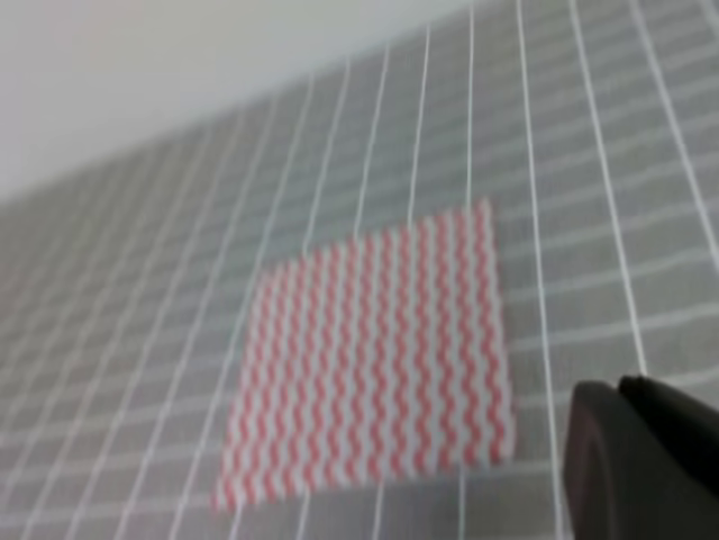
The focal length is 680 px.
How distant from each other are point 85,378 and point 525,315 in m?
0.39

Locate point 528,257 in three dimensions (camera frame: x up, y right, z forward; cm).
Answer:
(2.0, 11.4, 43.1)

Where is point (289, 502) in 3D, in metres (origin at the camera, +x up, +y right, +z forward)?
(-0.125, -0.034, 0.403)

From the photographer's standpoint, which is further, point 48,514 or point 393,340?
point 48,514

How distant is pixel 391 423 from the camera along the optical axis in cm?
40.0

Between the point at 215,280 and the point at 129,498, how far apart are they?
0.651 ft

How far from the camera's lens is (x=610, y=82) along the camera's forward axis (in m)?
0.50

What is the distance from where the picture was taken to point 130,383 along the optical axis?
0.56 m

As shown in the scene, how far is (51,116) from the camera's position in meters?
0.87

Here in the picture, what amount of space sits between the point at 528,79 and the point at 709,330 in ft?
0.95

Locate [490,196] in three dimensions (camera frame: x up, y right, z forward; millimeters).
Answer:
(66, 101, 486)

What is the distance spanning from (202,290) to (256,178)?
0.471 ft

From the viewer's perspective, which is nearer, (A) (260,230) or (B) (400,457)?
(B) (400,457)

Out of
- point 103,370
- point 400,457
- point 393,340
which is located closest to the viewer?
point 400,457

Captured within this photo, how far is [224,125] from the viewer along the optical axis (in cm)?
79.9

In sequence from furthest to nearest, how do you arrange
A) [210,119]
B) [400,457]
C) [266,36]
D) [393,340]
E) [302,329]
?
[210,119] → [266,36] → [302,329] → [393,340] → [400,457]

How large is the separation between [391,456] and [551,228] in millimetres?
176

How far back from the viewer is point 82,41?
0.78 metres

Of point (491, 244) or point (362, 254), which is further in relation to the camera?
point (362, 254)

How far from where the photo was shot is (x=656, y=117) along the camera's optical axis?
0.46 m

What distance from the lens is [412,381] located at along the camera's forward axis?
0.41 meters

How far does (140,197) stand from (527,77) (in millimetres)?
448

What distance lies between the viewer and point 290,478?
41.1 centimetres
